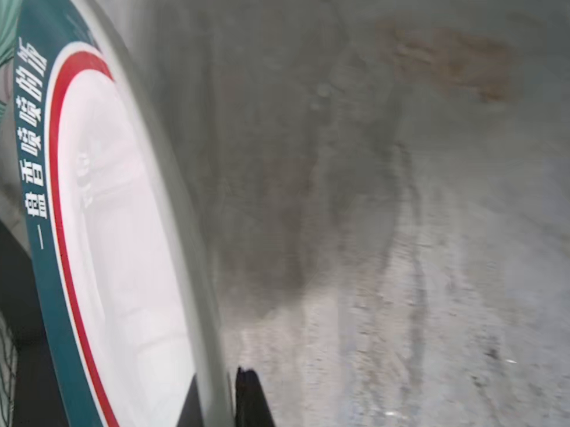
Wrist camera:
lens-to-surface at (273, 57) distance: 20.2 cm
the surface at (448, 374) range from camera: 16.8 cm
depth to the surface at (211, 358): 7.0 cm
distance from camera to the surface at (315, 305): 19.9 cm
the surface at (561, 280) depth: 14.5 cm
